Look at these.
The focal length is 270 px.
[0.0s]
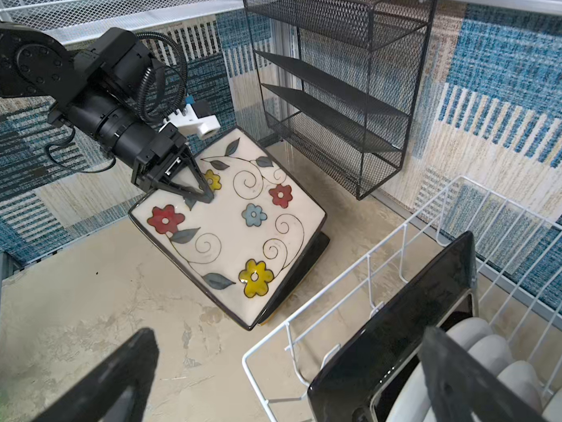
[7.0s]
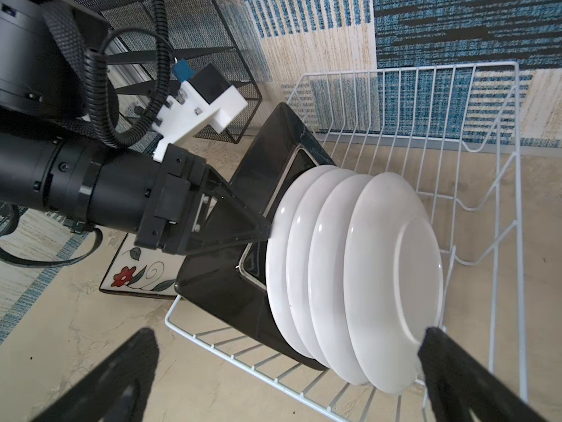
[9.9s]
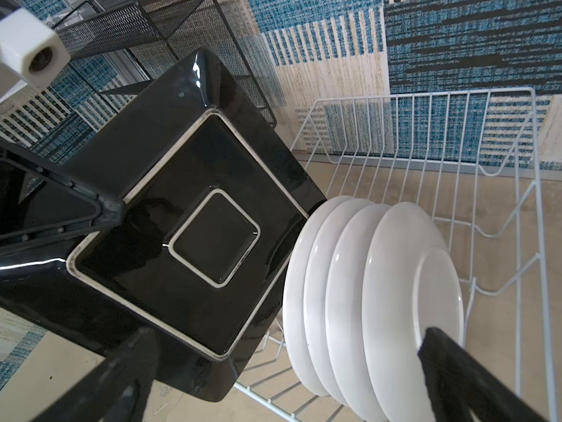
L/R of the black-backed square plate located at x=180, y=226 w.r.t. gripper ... left
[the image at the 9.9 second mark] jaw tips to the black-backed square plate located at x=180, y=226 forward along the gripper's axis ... 11.8 cm
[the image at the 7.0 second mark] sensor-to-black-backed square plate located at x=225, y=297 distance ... 23.4 cm
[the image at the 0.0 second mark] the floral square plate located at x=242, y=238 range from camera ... 40.1 cm
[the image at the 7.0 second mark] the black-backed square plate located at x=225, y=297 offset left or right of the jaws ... 5.7 cm to the left
